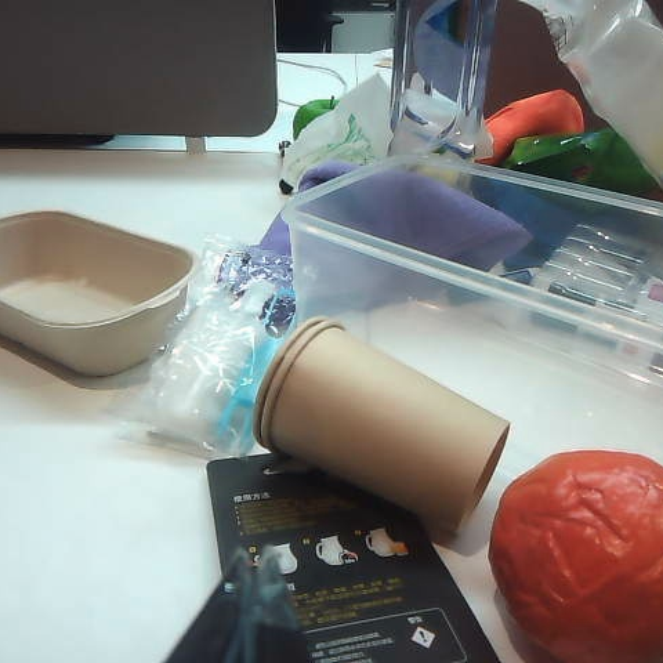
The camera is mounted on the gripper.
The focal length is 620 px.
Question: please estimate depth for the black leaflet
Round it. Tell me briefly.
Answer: It's roughly 26 centimeters from the lens.

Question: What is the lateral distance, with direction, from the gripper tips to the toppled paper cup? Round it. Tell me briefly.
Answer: 4 centimeters right or so.

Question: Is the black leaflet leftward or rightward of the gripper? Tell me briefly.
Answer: My answer: right.

